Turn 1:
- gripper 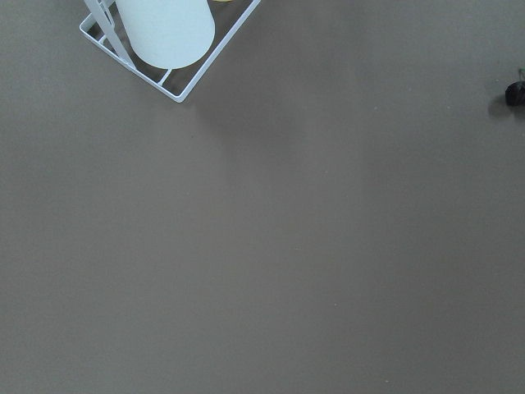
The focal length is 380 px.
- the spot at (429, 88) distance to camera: 435 millimeters.
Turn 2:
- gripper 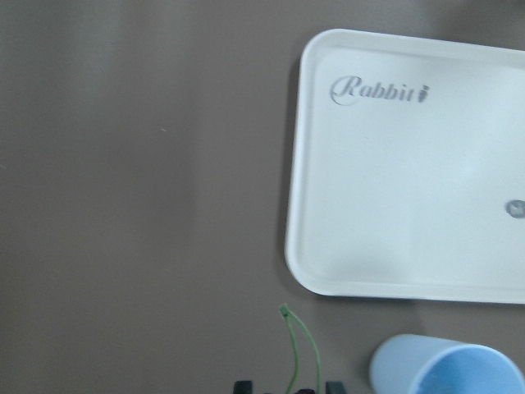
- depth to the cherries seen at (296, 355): 295 millimeters.
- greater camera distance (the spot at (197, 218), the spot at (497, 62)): The spot at (497, 62).
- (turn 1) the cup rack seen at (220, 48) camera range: 425 millimeters.
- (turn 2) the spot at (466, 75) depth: 345 millimeters.
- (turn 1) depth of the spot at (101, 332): 382 millimeters.
